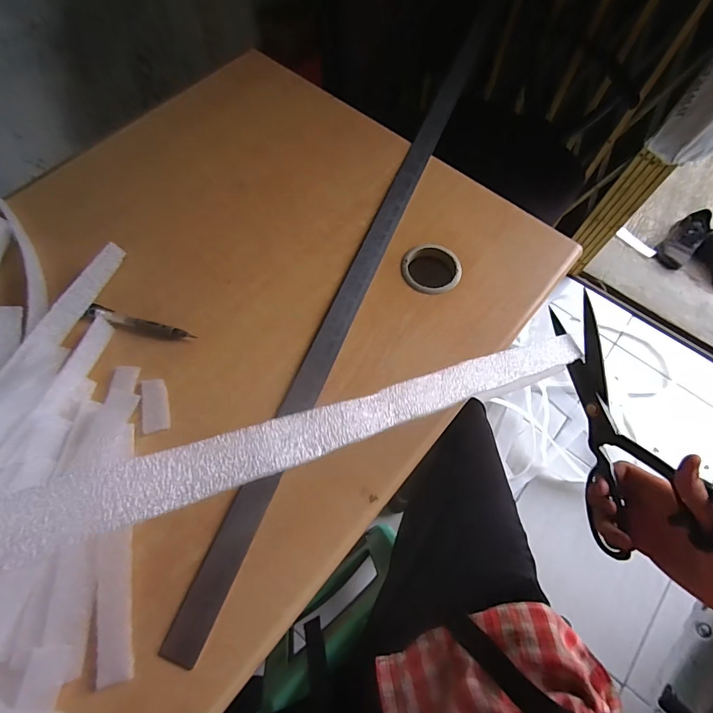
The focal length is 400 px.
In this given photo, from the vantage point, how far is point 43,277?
435 millimetres

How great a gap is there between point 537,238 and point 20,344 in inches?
21.89

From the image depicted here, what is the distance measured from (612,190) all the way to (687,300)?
0.54 metres

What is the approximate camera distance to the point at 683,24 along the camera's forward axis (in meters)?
0.75

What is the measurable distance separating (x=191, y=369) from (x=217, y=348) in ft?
0.11

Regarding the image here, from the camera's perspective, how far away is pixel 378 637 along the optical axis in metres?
0.47

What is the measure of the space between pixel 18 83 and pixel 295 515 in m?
1.17

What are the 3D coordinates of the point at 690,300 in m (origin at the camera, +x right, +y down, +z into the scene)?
(1.093, -0.184, 1.316)

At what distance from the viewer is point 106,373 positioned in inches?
15.74

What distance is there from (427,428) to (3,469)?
1.179ft

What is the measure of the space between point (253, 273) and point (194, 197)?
13.3cm

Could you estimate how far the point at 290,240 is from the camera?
47.2 centimetres

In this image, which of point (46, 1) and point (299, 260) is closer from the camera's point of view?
point (299, 260)

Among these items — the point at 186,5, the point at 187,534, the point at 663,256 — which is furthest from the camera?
the point at 663,256

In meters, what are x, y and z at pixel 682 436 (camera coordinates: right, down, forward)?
(0.928, 0.227, 1.143)

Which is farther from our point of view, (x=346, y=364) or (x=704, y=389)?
(x=704, y=389)

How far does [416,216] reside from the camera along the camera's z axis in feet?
1.60

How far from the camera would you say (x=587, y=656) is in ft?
1.32

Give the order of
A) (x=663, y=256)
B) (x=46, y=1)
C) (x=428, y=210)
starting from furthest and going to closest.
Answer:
(x=663, y=256) > (x=46, y=1) > (x=428, y=210)

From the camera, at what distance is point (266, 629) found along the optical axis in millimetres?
322

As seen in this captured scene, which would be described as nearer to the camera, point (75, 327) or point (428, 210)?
point (75, 327)

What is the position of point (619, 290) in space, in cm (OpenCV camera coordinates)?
(87.6, -22.0, 133.8)

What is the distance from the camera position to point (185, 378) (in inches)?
15.90
